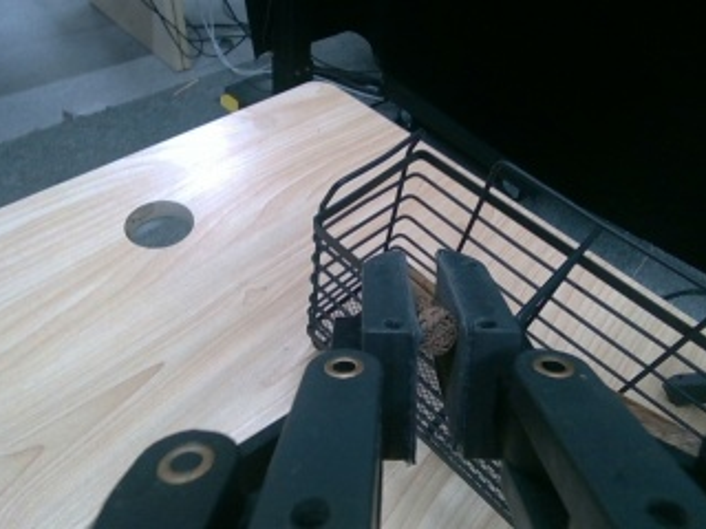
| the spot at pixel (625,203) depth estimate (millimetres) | 1032 |
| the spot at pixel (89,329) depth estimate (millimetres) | 308 |
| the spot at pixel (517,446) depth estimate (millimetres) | 72 |
